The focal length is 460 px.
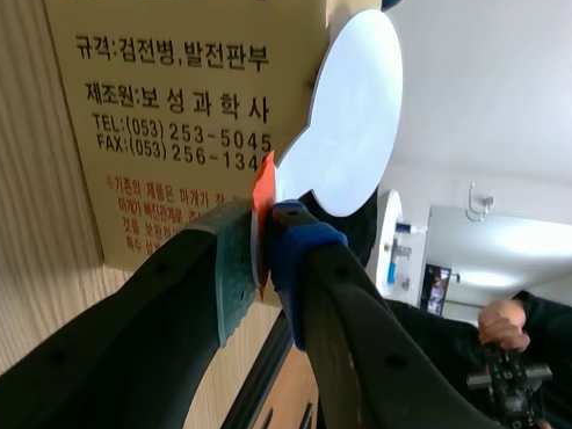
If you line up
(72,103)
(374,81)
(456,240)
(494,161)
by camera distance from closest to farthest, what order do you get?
(374,81)
(72,103)
(494,161)
(456,240)

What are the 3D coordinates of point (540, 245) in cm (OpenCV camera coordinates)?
(149.4, 18.1, 259.2)

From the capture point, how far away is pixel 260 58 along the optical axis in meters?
0.139

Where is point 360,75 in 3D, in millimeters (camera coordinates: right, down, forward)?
(24, -45, 145)

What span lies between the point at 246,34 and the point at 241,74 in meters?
0.012

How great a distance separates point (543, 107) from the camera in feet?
6.031

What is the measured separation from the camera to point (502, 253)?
271.7 centimetres

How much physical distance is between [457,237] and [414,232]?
0.324 m

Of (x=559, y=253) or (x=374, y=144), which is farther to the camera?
(x=559, y=253)

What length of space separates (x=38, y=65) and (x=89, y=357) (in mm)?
140

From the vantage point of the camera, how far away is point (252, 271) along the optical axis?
0.121m

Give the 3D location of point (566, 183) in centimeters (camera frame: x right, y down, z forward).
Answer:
(158.2, -17.3, 246.4)

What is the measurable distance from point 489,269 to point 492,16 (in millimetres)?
1802

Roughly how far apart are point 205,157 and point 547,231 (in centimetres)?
281.6

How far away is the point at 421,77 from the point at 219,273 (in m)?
1.954

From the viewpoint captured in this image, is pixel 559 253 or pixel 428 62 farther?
pixel 559 253

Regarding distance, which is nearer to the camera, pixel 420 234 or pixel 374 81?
pixel 374 81

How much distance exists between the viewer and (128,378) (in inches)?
2.82

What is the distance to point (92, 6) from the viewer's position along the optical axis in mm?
152

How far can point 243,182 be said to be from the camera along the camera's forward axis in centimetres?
16.2

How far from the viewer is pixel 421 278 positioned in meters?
2.618

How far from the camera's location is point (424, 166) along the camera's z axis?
2.740 metres

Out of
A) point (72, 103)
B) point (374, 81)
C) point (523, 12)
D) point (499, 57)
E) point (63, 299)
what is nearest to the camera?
point (374, 81)
